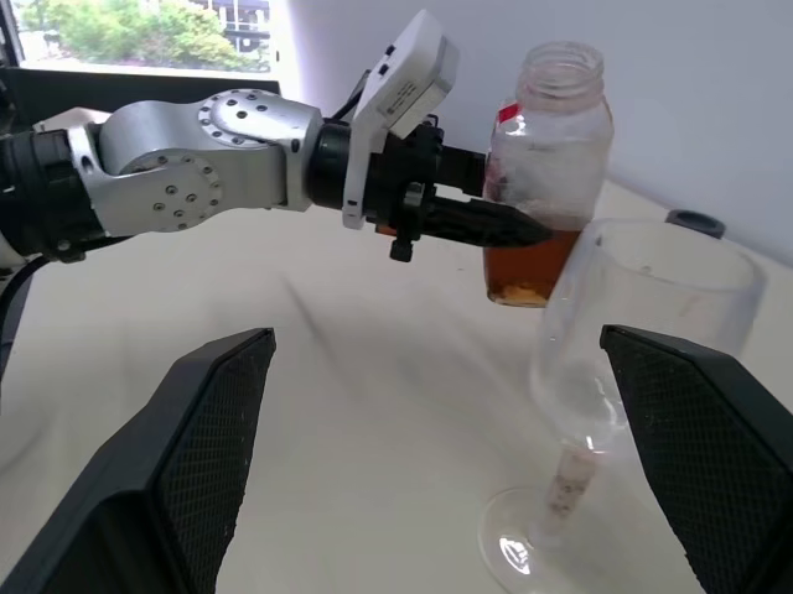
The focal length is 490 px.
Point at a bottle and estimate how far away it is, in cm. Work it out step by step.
Location: (552, 133)
Edges: (517, 304), (572, 42)
Size in pixels = √((572 - 517)² + (304 - 42)²) = 268 px
Real size ≈ 14.9 cm
Depth = focal length · real size / size in pixels = 490 · 14.9 / 268 = 27.2 cm
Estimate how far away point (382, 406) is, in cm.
32.5
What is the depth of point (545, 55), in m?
0.241
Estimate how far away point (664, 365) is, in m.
0.083
